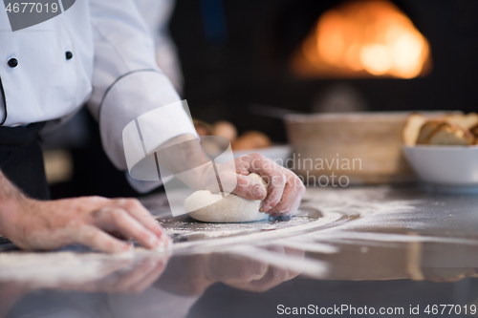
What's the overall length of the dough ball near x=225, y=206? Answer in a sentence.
It's 0.120 metres long.
